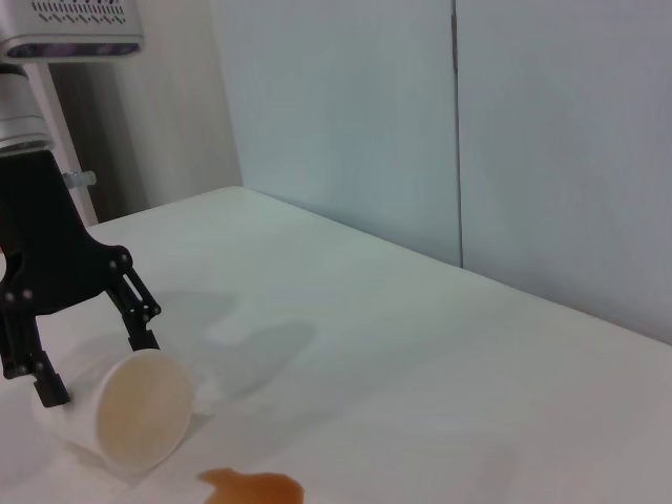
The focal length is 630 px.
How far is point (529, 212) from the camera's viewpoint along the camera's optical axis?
52.6 centimetres

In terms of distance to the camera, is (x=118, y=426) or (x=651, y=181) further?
(x=651, y=181)

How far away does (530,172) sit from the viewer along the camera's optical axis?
511 mm

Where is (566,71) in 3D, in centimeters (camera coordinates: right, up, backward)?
(15.9, 13.0, -45.8)

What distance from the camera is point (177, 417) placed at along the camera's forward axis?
413mm

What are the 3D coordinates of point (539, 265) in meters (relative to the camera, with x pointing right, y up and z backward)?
(0.165, -0.010, -0.538)

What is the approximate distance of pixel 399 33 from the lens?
1.862 ft

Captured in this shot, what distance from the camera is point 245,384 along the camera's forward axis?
1.542ft

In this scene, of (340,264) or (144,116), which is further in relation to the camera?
(144,116)

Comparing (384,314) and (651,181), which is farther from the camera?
(384,314)

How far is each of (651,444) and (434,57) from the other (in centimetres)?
34.4

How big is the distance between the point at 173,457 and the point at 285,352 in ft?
0.418

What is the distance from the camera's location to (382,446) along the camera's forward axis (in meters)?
0.397

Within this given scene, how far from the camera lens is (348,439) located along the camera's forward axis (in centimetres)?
40.6

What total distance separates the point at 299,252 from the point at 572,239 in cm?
29.0

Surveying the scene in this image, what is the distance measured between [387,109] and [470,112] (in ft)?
0.341

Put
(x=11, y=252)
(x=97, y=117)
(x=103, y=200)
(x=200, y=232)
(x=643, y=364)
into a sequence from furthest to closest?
(x=103, y=200)
(x=97, y=117)
(x=200, y=232)
(x=643, y=364)
(x=11, y=252)

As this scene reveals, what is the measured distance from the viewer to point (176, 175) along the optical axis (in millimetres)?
1286

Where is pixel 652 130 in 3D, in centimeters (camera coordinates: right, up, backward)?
(20.5, 8.1, -42.5)

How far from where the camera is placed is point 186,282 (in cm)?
64.0

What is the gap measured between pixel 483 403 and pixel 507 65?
0.256 metres

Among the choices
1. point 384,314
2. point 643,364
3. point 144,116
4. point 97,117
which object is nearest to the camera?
point 643,364

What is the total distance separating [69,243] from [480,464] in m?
0.267
